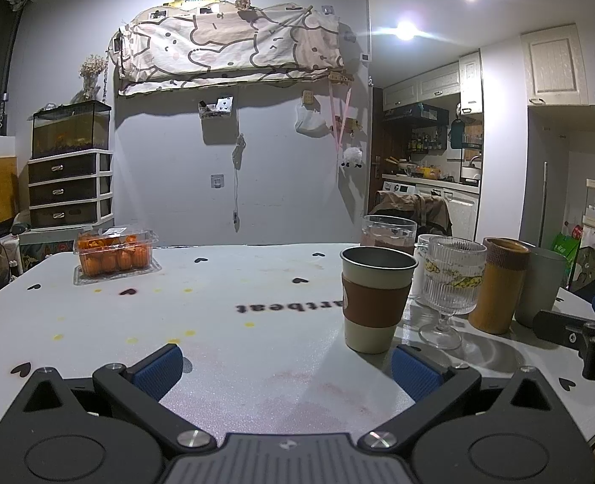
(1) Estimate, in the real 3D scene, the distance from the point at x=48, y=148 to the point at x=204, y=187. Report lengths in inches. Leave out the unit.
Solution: 28.2
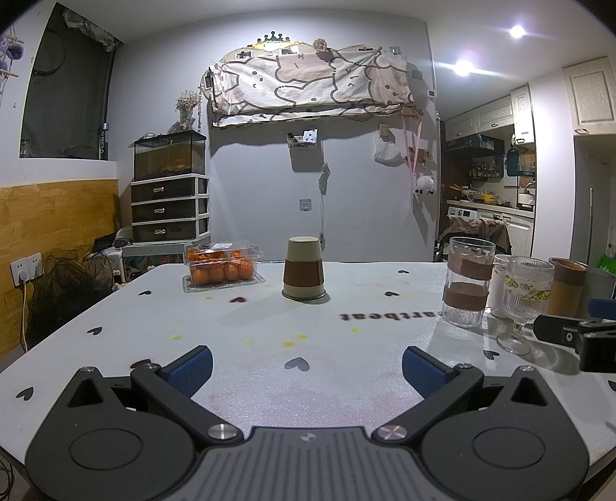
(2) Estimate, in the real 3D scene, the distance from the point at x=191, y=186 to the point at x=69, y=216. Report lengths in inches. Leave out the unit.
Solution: 23.5
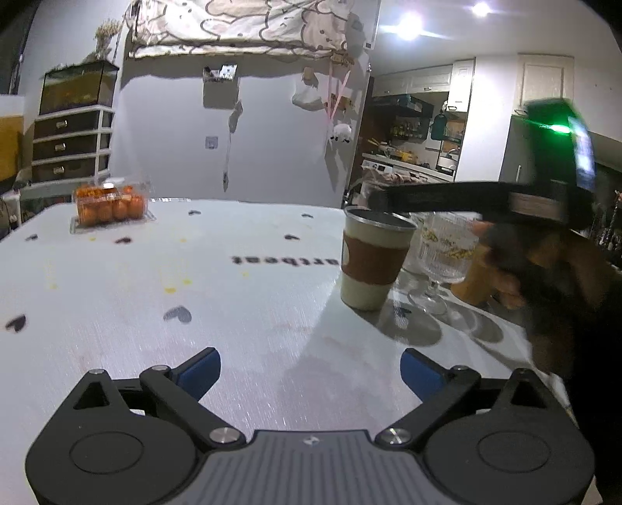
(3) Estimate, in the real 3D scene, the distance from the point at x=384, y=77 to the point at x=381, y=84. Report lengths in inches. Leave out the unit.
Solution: 4.6
